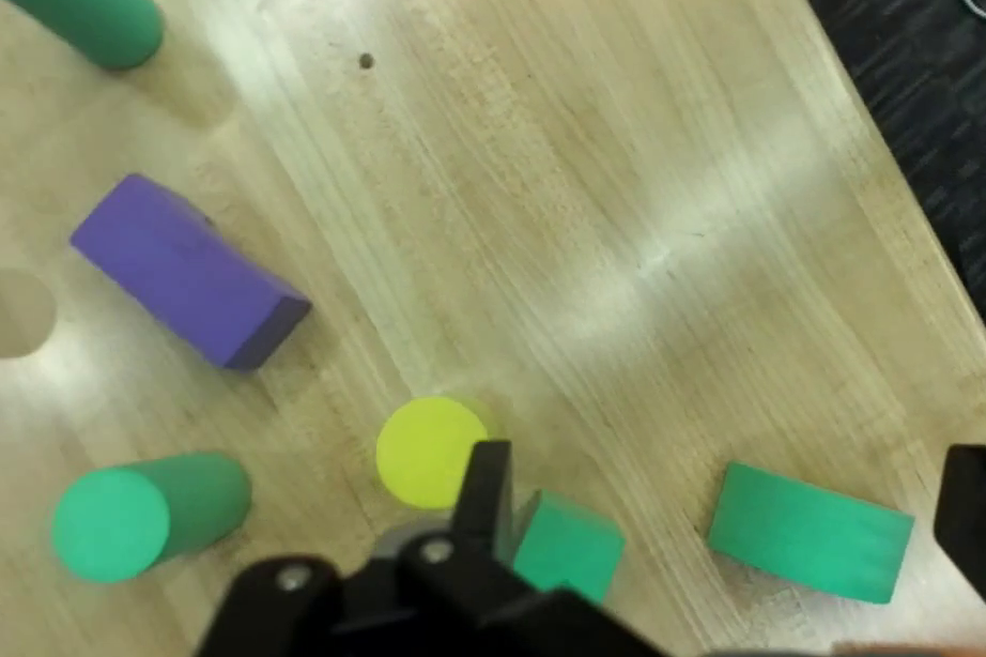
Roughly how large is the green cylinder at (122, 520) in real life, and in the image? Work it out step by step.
Real size ≈ 7.7 cm
Opposite edges: (54, 543), (247, 479)
Apparent size = √((247 - 54)² + (543 - 479)²) = 203 px
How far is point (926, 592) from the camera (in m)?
0.345
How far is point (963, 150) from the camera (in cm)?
143.1
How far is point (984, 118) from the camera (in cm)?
143.4
